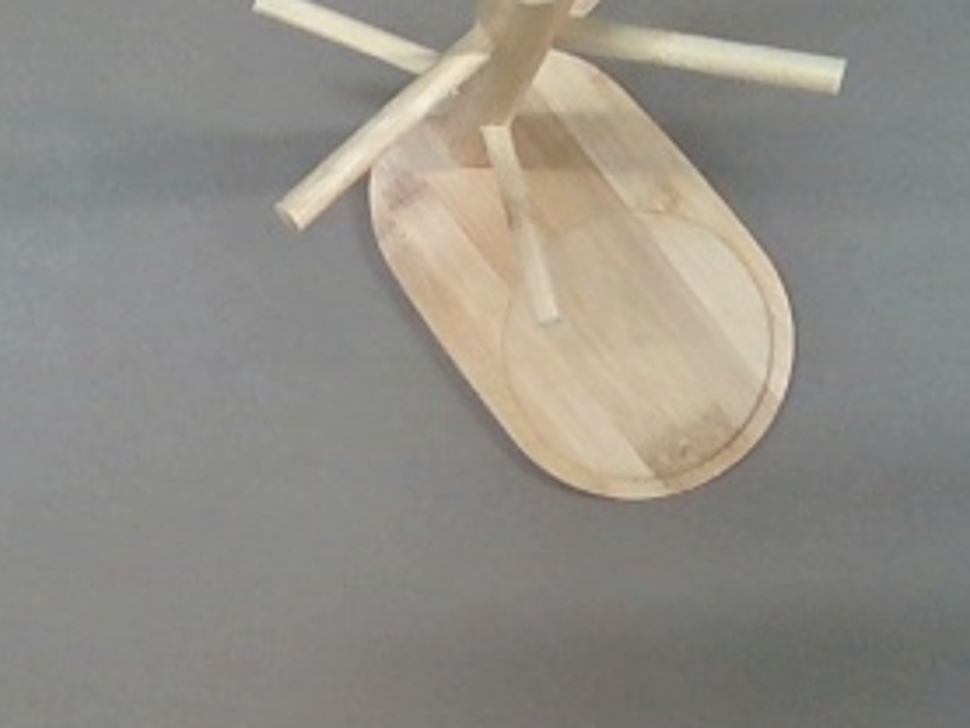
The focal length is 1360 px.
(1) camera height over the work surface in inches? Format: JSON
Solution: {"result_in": 24.4}
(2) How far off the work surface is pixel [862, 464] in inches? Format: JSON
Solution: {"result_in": 0.0}
